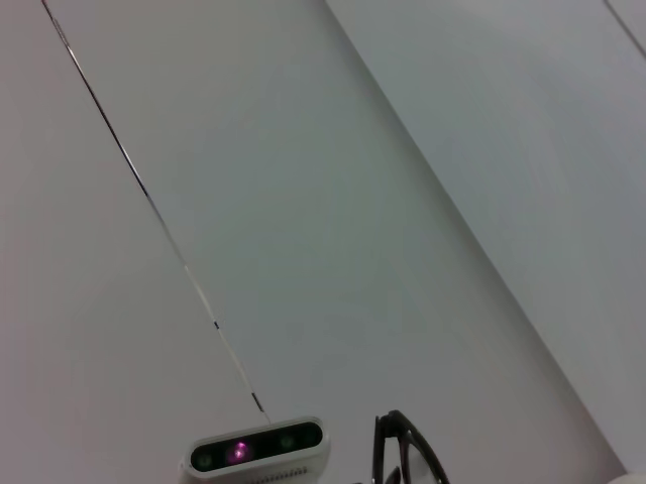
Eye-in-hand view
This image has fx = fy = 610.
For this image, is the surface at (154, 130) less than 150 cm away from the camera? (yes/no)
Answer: Yes.
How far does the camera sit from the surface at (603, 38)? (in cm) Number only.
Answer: 52.4
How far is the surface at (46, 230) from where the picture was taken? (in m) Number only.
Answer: 0.709
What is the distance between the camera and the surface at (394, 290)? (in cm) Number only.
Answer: 76.6
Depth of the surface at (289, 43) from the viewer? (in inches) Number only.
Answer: 32.3
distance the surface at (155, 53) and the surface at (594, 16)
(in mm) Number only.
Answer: 516
